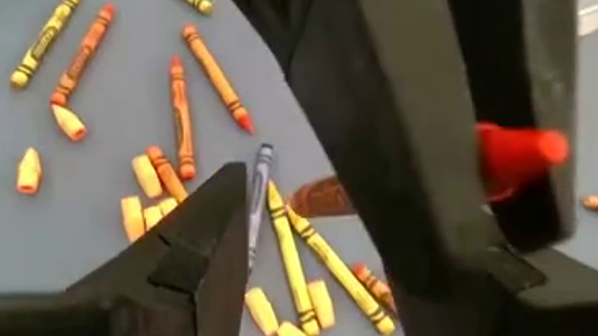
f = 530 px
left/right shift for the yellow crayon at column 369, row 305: Right 52 millimeters.
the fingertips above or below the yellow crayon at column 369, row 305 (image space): Above.
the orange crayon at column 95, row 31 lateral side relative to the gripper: Left.
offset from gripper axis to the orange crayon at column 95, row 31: Left 122 millimeters, down 25 millimeters.
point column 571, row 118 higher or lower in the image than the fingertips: Higher.
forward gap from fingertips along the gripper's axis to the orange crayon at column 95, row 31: 257 millimeters.
